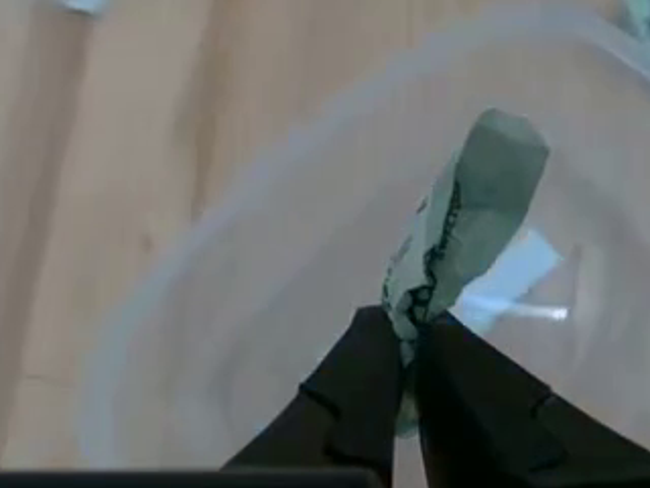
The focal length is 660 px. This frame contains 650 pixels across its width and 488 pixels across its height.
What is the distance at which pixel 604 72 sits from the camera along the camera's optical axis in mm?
179

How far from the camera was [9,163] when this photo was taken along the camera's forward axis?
207 mm

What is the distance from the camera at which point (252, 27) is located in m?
0.20

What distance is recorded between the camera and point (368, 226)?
18.2cm

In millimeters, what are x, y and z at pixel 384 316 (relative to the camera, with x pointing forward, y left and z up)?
(102, -9, -11)

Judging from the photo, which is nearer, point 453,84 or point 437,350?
point 437,350

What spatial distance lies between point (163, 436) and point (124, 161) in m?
0.08

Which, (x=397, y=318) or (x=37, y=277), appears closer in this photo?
(x=397, y=318)

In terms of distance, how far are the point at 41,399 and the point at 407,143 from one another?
0.13m

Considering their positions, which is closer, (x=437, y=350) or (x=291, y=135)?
(x=437, y=350)

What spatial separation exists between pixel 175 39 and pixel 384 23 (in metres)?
0.07

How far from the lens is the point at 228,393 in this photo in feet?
0.59

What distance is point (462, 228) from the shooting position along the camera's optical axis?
0.324 feet

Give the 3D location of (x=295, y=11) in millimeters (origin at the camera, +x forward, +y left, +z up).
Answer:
(199, 9, 71)

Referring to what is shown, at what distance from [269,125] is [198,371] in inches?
2.88

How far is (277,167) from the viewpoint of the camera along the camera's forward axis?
0.624ft

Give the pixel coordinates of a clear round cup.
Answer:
(291,240)

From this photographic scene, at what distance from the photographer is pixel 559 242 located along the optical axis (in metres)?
0.17
